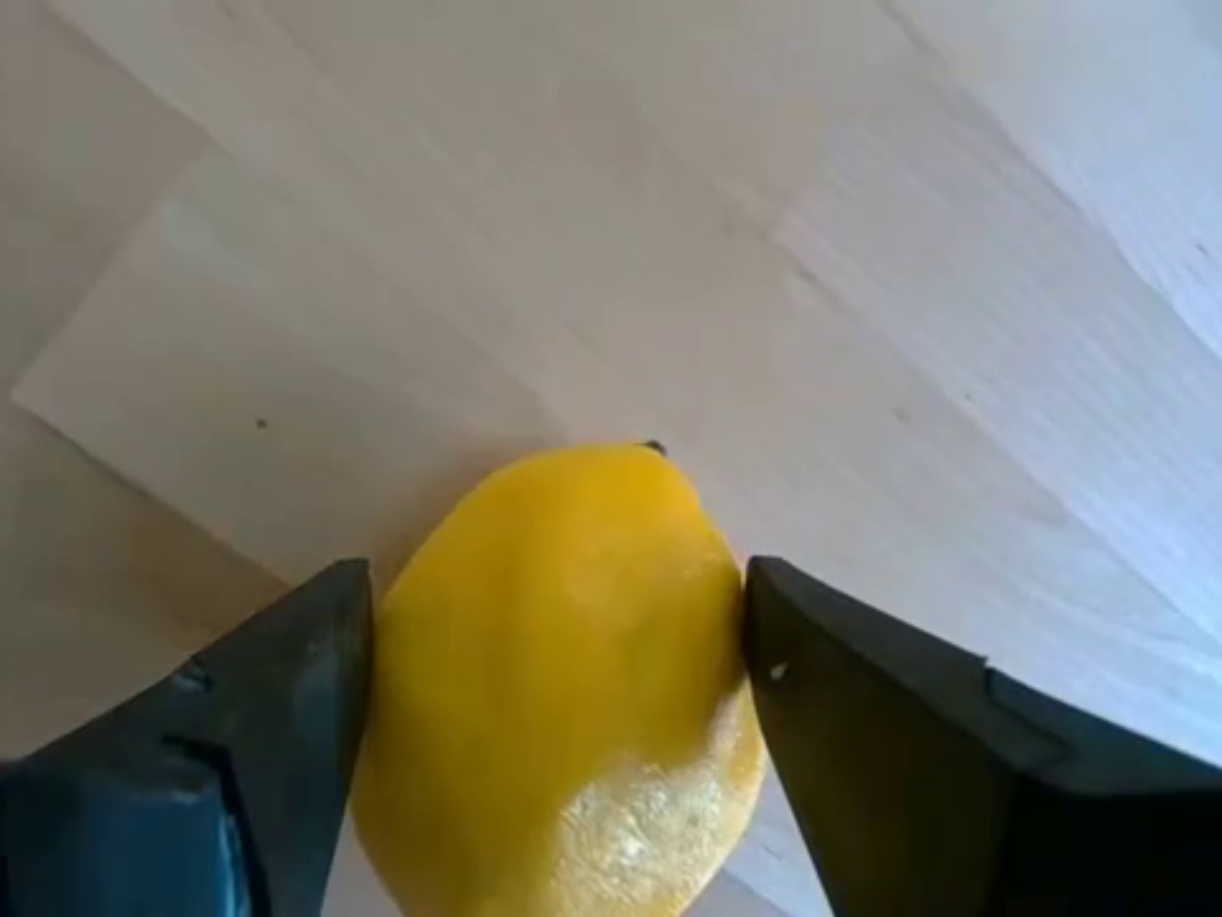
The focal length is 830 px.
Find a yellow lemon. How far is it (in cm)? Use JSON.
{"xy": [561, 762], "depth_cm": 8.8}
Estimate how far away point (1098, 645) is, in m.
0.155
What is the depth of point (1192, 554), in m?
0.159
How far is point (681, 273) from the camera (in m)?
0.134
